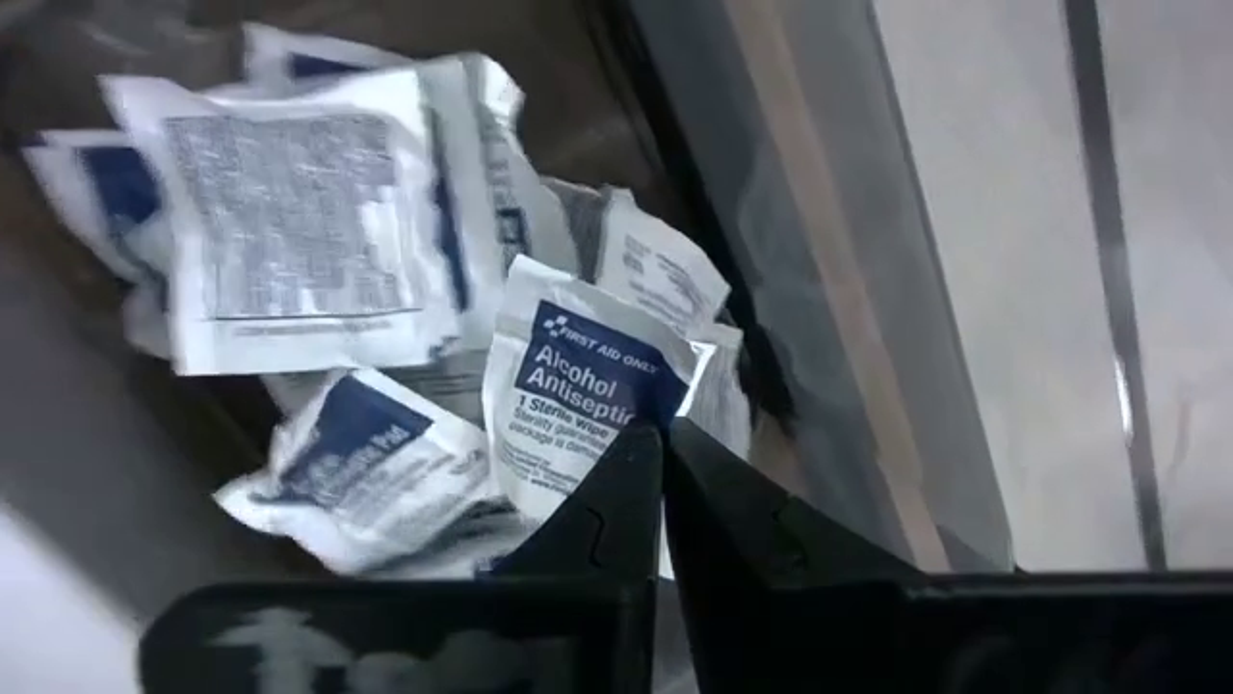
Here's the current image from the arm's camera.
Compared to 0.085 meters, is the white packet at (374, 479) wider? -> Nope.
